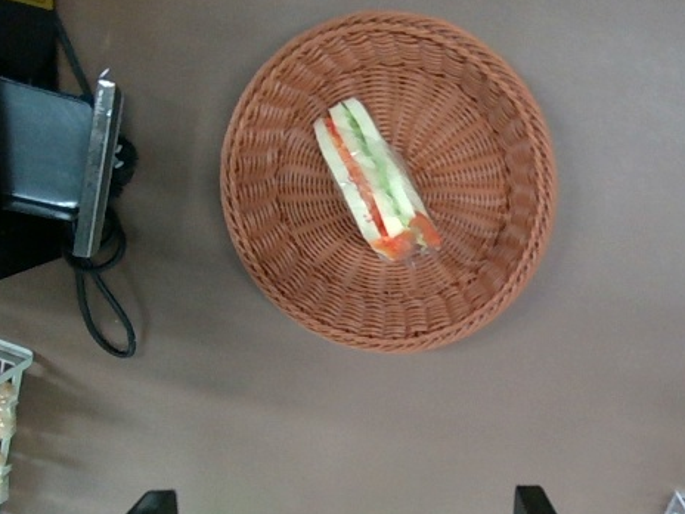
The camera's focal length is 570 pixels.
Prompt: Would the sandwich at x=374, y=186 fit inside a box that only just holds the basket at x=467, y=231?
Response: Yes

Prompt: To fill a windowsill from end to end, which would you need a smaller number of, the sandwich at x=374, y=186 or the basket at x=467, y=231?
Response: The basket

